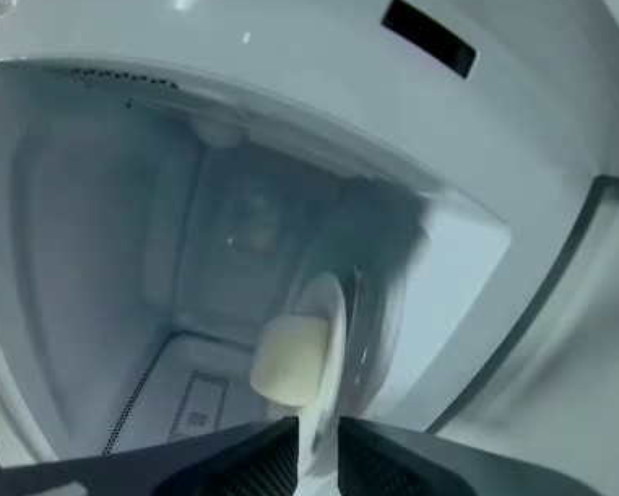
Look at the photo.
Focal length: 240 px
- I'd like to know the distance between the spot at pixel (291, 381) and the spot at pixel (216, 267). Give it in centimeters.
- They're about 25.2 cm apart.
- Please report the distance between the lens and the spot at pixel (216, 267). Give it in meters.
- It's roughly 0.346 m from the lens.
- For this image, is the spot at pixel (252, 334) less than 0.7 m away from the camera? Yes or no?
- yes
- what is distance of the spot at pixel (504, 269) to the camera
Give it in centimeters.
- Around 6.9 cm.
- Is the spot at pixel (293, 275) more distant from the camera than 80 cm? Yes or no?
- no
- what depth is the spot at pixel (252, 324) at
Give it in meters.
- About 0.371 m.
